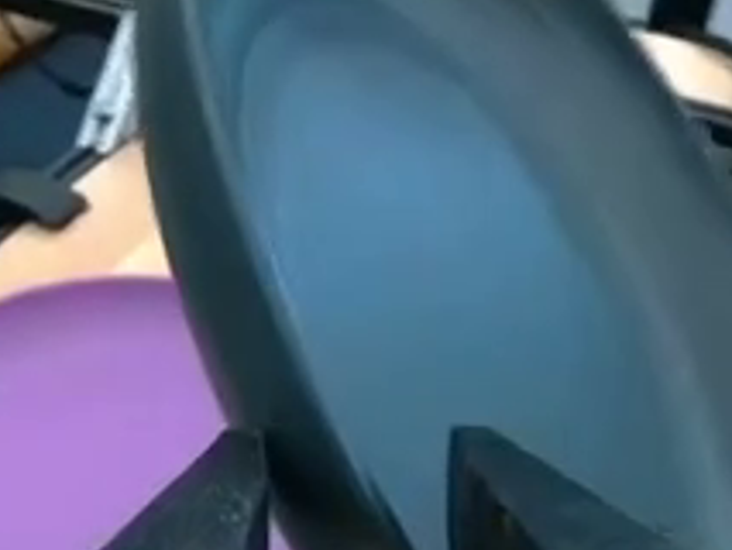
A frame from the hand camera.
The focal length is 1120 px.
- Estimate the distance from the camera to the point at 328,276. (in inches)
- 6.3 in
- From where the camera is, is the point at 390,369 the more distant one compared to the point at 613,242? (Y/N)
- N
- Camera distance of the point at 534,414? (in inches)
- 7.1 in
